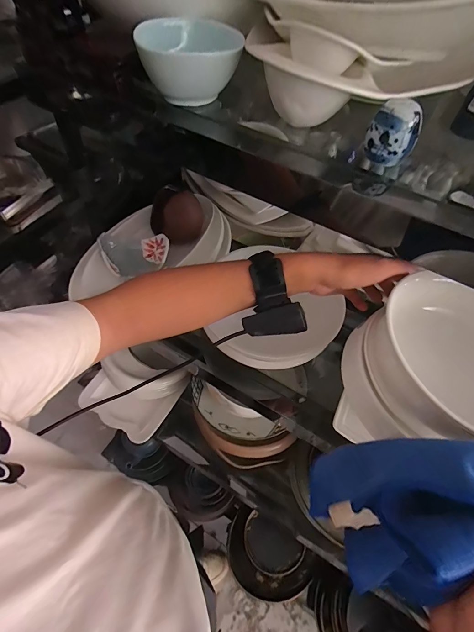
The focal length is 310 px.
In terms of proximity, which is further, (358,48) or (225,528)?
(225,528)

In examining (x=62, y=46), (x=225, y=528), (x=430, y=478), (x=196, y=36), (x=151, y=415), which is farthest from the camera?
(x=225, y=528)

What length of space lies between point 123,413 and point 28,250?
102.8 centimetres

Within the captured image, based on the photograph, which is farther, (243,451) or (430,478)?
(243,451)

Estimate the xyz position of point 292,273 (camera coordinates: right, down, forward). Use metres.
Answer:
(0.060, -0.047, 0.343)

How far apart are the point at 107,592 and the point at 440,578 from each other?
224mm

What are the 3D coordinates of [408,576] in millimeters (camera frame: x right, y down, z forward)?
(139, 211, 255)

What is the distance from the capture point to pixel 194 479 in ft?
3.559

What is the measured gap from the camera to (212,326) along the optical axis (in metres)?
0.507

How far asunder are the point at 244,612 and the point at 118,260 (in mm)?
1242

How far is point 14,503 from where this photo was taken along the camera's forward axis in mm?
201

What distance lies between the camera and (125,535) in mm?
302

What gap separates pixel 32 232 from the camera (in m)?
1.320

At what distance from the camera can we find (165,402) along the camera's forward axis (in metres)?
0.856

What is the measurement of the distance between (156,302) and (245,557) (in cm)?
109.4

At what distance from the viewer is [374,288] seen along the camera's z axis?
417mm

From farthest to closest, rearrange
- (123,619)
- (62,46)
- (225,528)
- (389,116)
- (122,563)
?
(225,528) → (62,46) → (389,116) → (122,563) → (123,619)

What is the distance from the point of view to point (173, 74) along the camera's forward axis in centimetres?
34.7

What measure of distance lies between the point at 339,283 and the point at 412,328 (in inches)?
5.44

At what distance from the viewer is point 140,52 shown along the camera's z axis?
0.315 metres

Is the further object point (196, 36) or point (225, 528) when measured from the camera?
point (225, 528)

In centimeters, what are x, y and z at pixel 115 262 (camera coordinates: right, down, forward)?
(-23.4, -10.3, 60.4)

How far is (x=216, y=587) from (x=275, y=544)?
0.936ft
